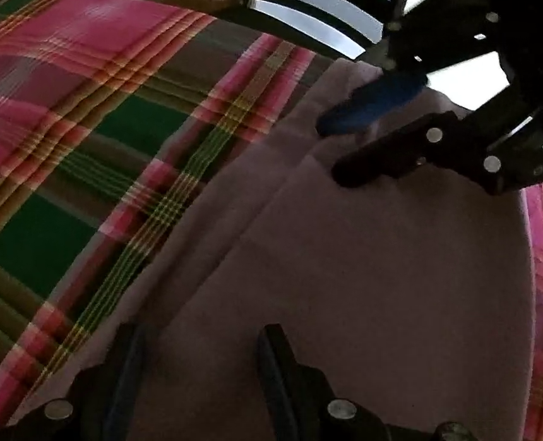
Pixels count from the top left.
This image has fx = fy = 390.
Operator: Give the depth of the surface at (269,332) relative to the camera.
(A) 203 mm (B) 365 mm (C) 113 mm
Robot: C
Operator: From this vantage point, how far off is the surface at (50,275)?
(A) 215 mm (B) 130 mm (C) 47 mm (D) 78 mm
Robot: B
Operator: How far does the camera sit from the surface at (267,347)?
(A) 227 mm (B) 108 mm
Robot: B
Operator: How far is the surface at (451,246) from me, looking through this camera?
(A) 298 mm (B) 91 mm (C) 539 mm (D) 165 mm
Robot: D
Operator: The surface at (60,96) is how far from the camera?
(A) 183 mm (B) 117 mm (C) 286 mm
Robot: A
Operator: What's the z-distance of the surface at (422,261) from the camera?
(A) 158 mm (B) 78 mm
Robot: A
